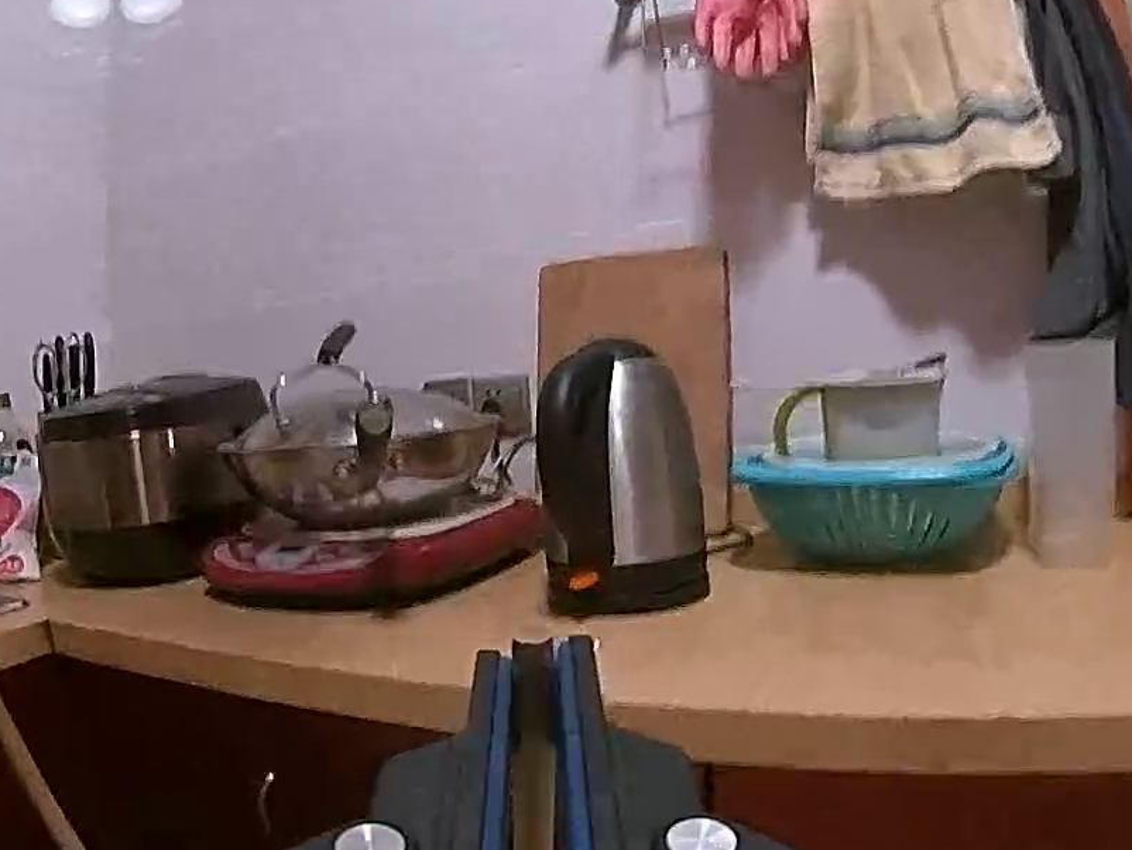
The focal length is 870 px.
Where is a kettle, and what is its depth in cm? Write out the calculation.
Position in the image: (621, 497)
Edges: (539, 482), (698, 469)
Size in pixels = sqrt((698 - 539)^2 + (482 - 469)^2) = 160 px
Real size ≈ 14.2 cm
Depth = focal length * real size / size in pixels = 870 * 14.2 / 160 = 77.2 cm
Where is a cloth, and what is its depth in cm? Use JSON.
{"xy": [928, 96], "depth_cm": 83.5}
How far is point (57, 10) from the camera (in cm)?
139.8
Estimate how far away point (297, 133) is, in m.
1.326
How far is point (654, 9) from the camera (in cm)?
103.9
